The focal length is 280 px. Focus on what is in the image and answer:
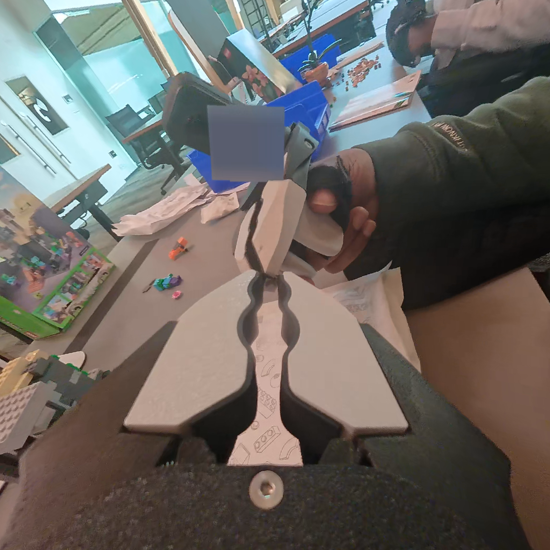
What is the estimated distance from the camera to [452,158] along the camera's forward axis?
24.1 centimetres

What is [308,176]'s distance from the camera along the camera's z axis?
18.2cm

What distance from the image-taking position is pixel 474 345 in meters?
0.202

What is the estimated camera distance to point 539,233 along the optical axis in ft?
0.757

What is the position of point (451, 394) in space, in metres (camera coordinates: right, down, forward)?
(0.118, 0.081, 0.185)

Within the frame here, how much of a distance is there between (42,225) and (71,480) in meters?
0.638

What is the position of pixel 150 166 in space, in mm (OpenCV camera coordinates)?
(-1564, -1317, 3595)

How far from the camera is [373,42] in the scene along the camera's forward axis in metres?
1.219

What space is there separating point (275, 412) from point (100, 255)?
57.1cm

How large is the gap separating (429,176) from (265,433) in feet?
0.814

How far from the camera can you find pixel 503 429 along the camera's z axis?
161 millimetres

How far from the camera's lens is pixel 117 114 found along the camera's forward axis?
3462 millimetres

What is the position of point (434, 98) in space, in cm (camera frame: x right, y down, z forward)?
(42.1, -46.3, 79.7)

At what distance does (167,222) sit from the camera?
0.654 meters

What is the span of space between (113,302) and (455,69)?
98.2cm

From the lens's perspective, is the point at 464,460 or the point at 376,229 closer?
the point at 464,460

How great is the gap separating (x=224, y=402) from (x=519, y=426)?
0.190 m

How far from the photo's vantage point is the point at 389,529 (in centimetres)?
4.2

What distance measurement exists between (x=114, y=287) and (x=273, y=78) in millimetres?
841
